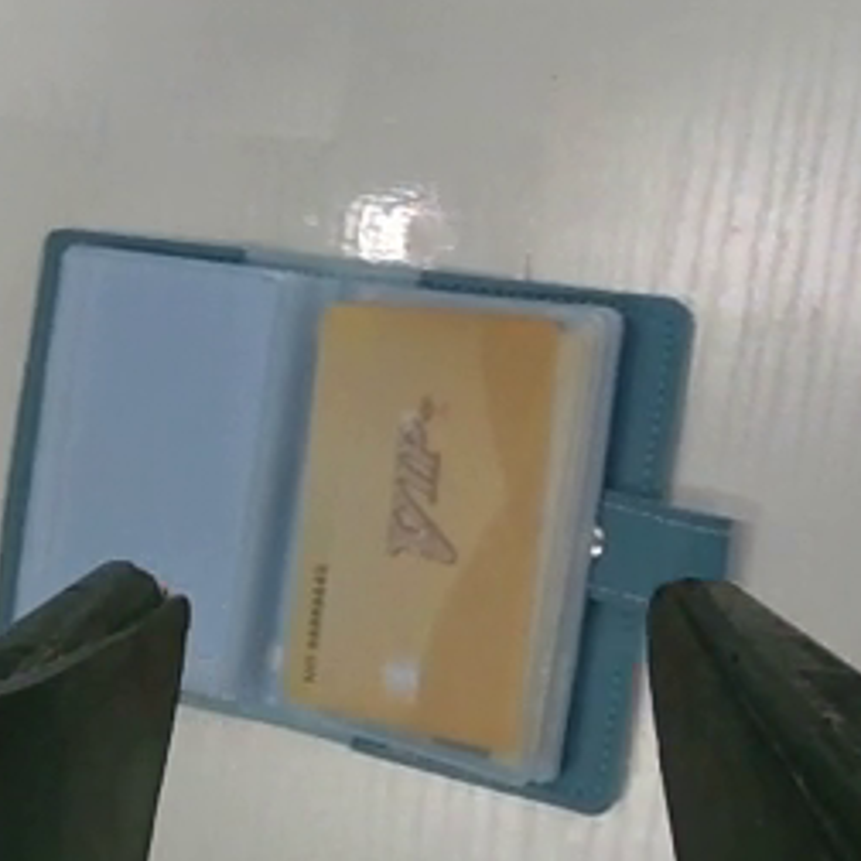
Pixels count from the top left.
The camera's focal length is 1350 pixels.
length the tan-orange card please 8.7 centimetres
